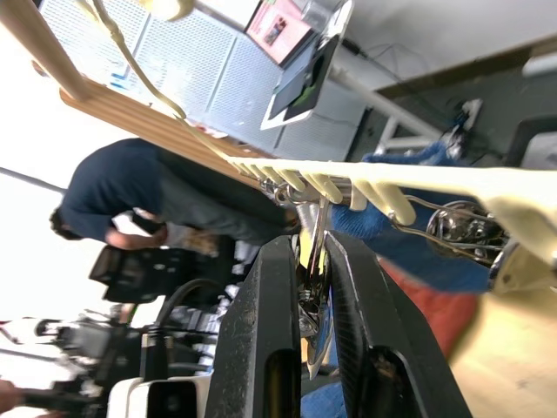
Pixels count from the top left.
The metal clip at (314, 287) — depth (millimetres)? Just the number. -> 97
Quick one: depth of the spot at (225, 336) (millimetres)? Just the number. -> 65
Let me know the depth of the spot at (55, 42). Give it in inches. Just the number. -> 11.7
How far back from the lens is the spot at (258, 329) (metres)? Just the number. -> 0.063
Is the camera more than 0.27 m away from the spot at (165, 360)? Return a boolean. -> false
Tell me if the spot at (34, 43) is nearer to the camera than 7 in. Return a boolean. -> false
